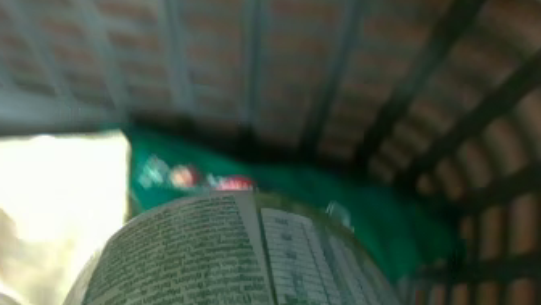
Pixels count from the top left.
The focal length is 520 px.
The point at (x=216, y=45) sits 22.3 centimeters from the camera.
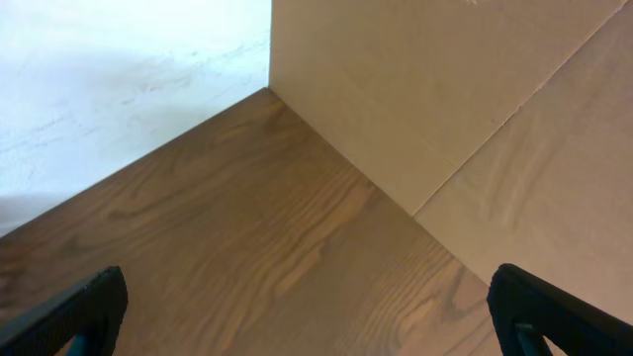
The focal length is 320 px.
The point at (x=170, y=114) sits 57.2 centimeters from the camera.
